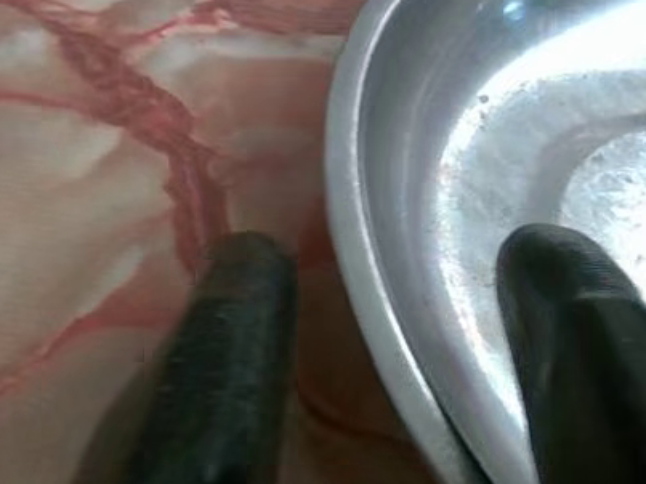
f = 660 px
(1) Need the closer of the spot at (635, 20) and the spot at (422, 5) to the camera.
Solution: spot at (422, 5)
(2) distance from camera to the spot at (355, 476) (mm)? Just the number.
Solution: 106
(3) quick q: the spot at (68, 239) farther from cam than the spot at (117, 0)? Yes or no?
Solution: No.
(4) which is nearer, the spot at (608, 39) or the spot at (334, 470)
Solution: spot at (334, 470)
